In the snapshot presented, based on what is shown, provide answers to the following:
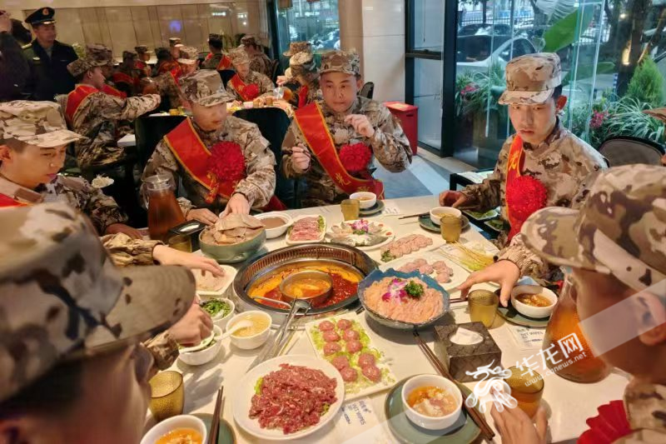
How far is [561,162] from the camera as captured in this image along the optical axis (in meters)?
2.07

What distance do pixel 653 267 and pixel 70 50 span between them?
692cm

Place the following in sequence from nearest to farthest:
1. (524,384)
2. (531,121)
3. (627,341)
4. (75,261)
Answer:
(75,261), (627,341), (524,384), (531,121)

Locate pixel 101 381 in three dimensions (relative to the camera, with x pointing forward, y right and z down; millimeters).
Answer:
(559, -294, 202)

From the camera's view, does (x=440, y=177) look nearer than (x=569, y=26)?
No

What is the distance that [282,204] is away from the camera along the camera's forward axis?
3.18m

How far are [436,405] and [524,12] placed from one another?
495cm

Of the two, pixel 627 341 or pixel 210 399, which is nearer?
pixel 627 341

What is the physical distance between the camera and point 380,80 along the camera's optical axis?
7.18 meters

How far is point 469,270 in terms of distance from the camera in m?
1.78

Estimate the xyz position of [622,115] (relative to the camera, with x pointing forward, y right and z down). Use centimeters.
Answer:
(382, 251, -92)

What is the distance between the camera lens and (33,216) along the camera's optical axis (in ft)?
1.77

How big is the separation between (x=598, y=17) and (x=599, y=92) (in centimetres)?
64

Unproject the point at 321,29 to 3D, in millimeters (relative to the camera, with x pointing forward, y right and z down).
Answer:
(9109, -232, -3973)

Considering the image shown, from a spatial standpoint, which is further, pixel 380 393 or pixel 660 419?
pixel 380 393

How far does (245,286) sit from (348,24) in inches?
239

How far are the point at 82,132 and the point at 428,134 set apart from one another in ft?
16.8

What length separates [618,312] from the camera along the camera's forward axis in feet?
2.28

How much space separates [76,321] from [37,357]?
2.2 inches

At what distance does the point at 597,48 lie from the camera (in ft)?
13.0

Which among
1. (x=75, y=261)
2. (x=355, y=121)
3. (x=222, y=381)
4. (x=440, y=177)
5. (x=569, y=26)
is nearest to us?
(x=75, y=261)

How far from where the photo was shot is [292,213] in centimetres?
258

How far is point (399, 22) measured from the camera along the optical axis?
274 inches
